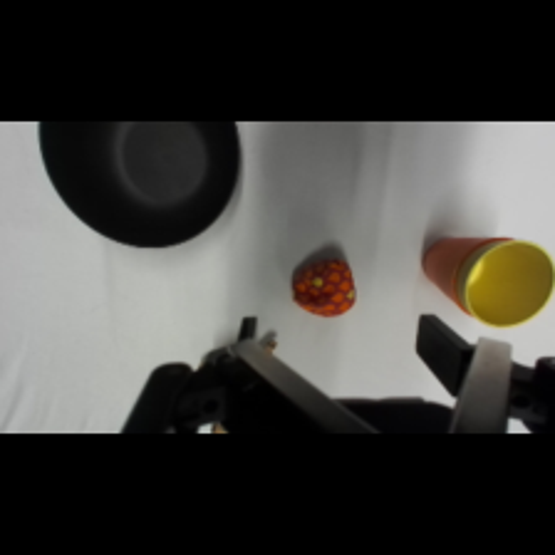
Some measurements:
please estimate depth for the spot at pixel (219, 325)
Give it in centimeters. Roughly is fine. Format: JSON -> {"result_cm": 38}
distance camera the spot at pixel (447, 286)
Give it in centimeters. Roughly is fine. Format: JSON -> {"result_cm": 30}
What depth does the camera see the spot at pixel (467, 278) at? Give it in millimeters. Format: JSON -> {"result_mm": 271}
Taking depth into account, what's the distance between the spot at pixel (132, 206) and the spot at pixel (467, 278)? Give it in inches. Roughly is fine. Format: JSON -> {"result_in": 14}
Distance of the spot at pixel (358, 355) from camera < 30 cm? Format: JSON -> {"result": false}
